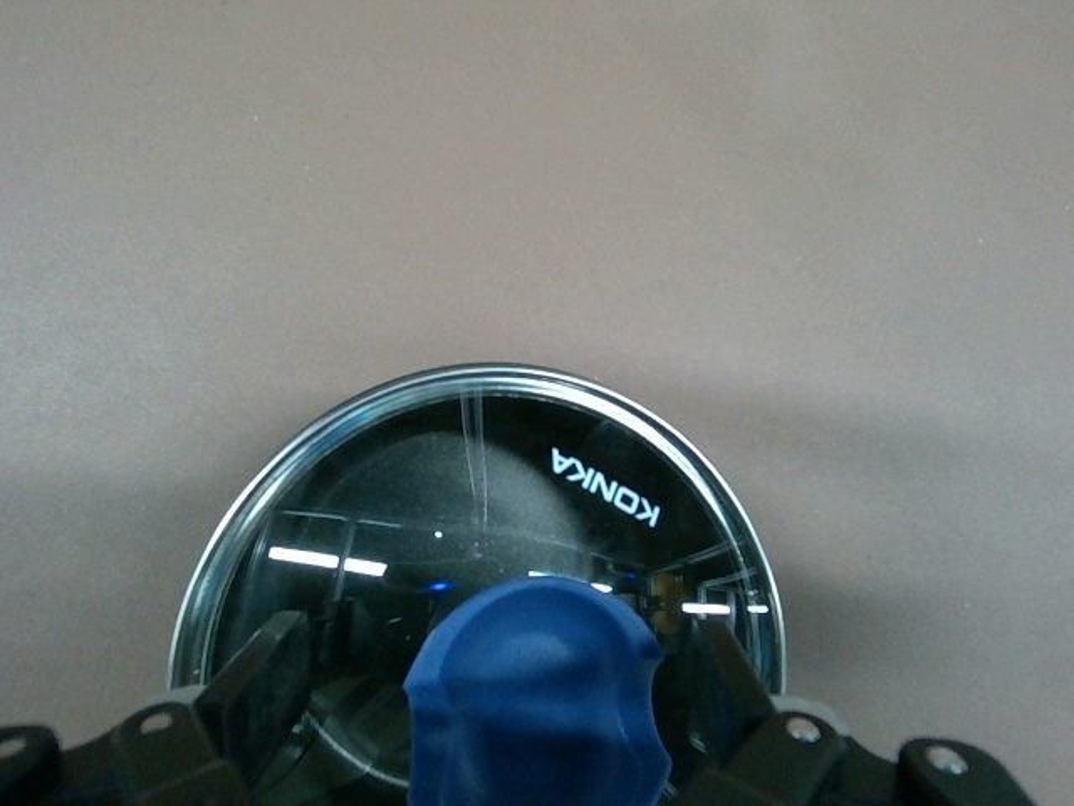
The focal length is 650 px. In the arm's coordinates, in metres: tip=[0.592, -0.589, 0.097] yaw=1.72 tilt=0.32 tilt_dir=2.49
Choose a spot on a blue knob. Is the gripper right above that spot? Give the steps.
Blue knob: pixel (537, 689)
Where the gripper would land: (501, 656)
Gap right in the picture: about 0.005 m
Gap up in the picture: about -0.004 m
Picture right, in the arm's axes = (cos(yaw), sin(yaw)) = (cos(1.72), sin(1.72)) = (-0.149, 0.989)
Picture up, in the arm's axes = (-sin(yaw), cos(yaw)) = (-0.989, -0.149)
Move = gap right * picture right + gap up * picture up = 0.005 * (-0.149, 0.989) + (-0.004) * (-0.989, -0.149) = (0.003, 0.006) m
Goal = tip + move = (0.592, -0.589) + (0.003, 0.006) = (0.595, -0.583) m
Distance to move = sqrt(0.003^2 + 0.006^2) = 0.007 m
Lined up (within 0.02 m)? 0.007 < 0.02, so yes
